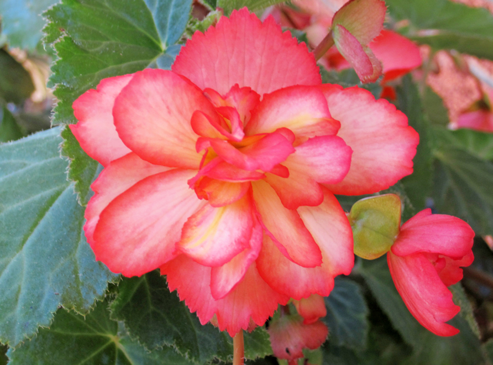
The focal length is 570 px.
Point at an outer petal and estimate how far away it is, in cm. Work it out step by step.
Pixel: (246, 57)
Edge pixels: (178, 55), (315, 61)
Apparent size = √((315 − 178)² + (61 − 55)²) = 137 px
Physical size ≈ 3.6 cm
Depth = focal length × physical size / apparent size = 570 × 3.6 / 137 = 15.0 cm
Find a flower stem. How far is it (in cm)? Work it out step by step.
Pixel: (324, 46)
Edge pixels: (315, 58), (331, 31)
Apparent size = √((331 − 315)² + (58 − 31)²) = 31 px
Physical size ≈ 1.0 cm
Depth = focal length × physical size / apparent size = 570 × 1.0 / 31 = 18.4 cm
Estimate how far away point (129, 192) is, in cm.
14.6
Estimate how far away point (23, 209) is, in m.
0.20
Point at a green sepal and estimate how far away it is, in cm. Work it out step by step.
Pixel: (375, 224)
Edge pixels: (364, 258), (385, 194)
Apparent size = √((385 − 364)² + (258 − 194)²) = 67 px
Physical size ≈ 2.0 cm
Depth = focal length × physical size / apparent size = 570 × 2.0 / 67 = 17.0 cm
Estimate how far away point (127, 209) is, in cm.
14.6
